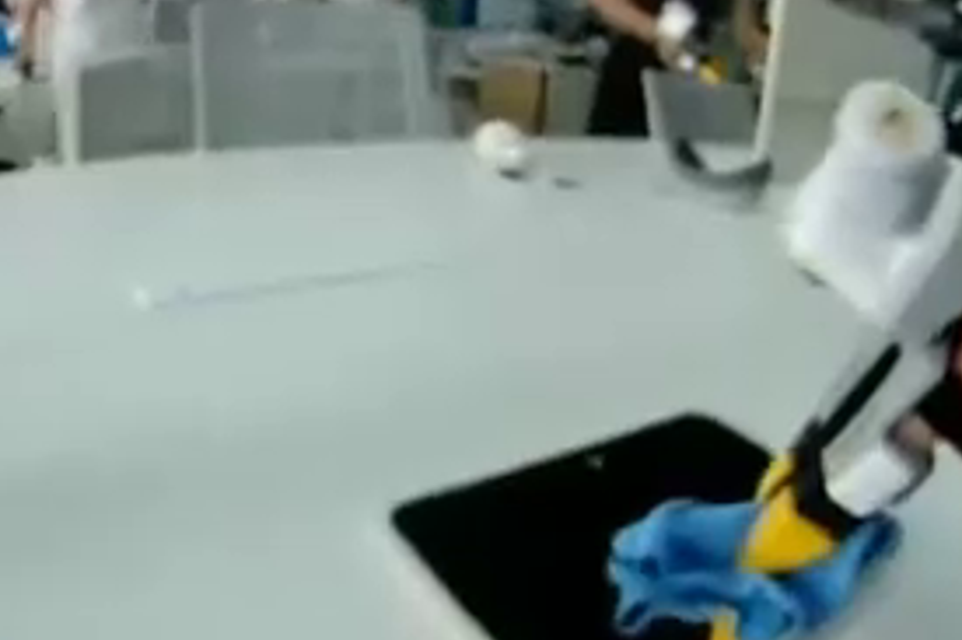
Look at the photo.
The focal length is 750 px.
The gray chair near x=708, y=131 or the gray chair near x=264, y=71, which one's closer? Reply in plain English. The gray chair near x=264, y=71.
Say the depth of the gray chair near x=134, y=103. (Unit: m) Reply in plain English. The depth is 1.681 m.
